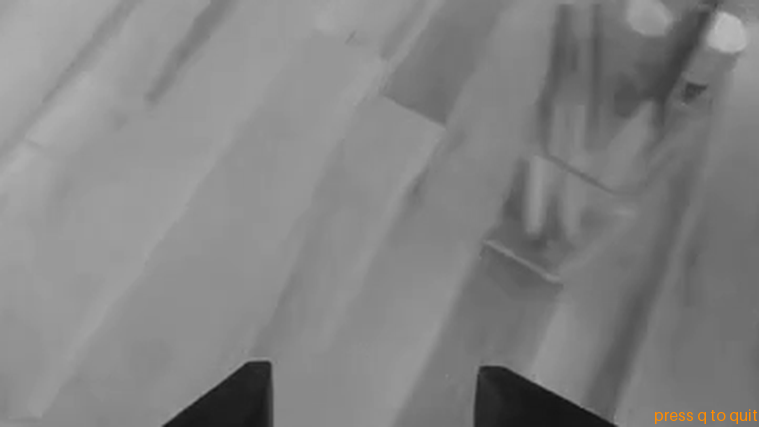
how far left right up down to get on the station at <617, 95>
About 11.1 cm right and 3.5 cm up.
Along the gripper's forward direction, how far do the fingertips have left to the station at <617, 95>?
I'd say 18.7 cm.
